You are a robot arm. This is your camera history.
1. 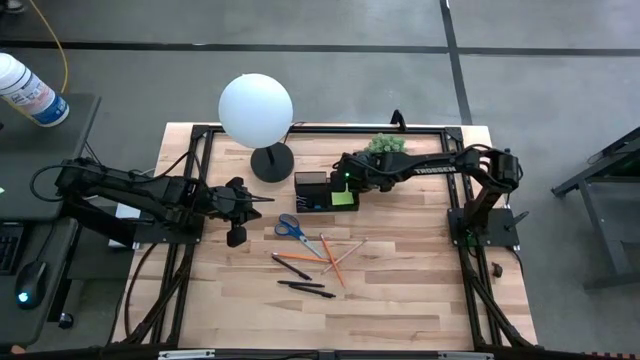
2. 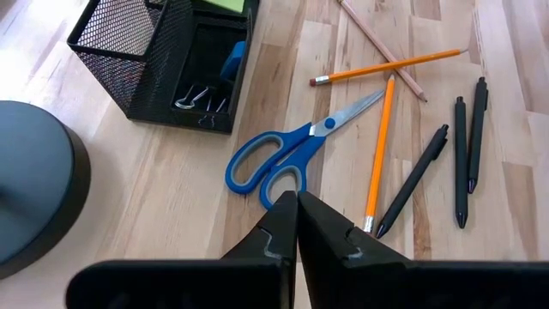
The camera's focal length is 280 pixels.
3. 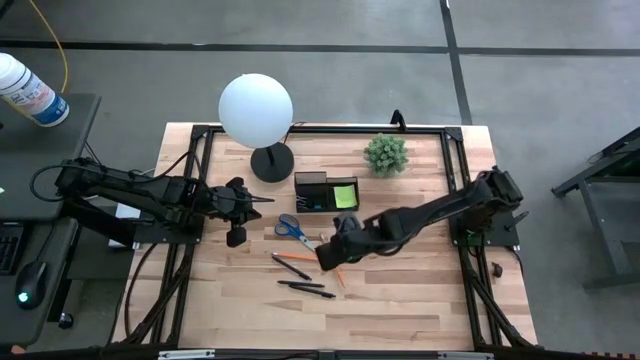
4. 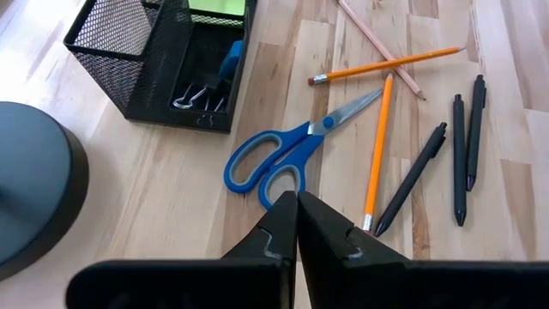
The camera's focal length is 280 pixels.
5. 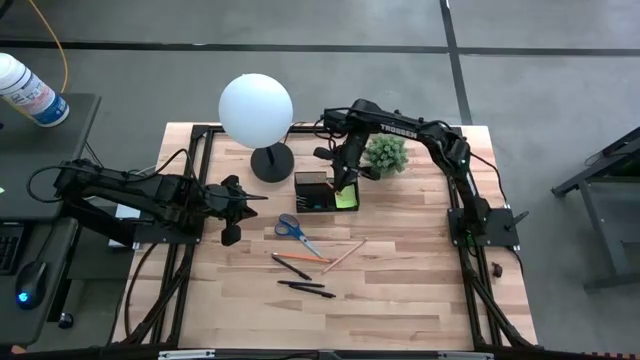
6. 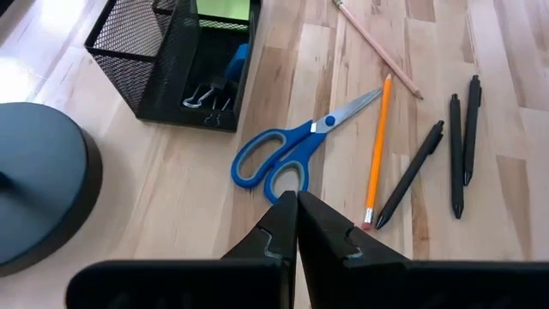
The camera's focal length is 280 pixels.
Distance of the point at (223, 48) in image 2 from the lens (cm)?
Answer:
The depth is 29.3 cm.
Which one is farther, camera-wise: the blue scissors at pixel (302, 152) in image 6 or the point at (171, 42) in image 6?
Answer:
Probably the blue scissors at pixel (302, 152) in image 6.
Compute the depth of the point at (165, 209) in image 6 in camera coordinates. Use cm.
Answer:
That's 24.9 cm.
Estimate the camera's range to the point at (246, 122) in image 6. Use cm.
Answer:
The depth is 29.0 cm.
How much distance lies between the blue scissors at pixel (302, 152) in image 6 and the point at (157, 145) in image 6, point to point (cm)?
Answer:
About 14.3 cm, straight-line.
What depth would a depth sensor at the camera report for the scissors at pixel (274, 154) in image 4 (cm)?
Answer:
Roughly 25.9 cm from the viewpoint.
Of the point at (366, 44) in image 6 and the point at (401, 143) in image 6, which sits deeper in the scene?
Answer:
The point at (366, 44) in image 6, I'd say.
